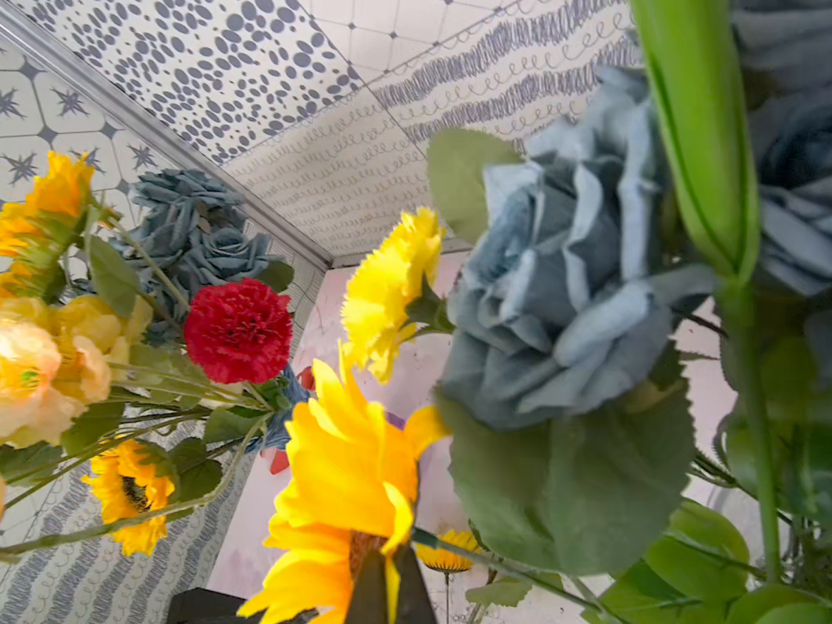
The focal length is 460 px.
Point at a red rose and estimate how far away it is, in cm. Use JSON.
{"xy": [239, 322], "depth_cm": 30.2}
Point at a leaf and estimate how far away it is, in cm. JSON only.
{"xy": [115, 281], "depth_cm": 32.6}
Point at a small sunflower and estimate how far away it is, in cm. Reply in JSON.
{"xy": [124, 482], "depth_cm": 36.6}
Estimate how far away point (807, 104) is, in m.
0.111
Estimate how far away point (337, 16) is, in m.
0.455
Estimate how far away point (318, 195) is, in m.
0.759
